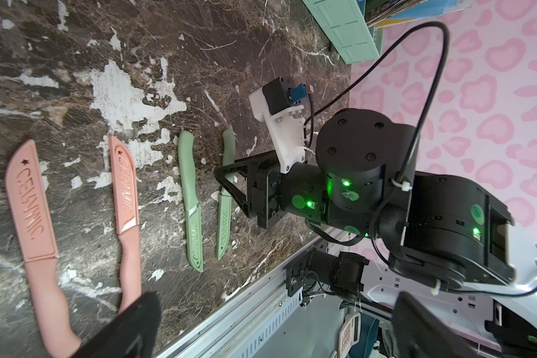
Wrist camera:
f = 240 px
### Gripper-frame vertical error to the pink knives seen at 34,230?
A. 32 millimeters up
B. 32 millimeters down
B

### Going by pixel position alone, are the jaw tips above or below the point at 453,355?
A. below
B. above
B

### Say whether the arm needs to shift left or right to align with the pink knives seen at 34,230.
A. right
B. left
B

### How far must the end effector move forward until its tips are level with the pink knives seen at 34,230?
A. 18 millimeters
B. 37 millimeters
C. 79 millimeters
C

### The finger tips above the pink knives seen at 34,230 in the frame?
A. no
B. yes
A

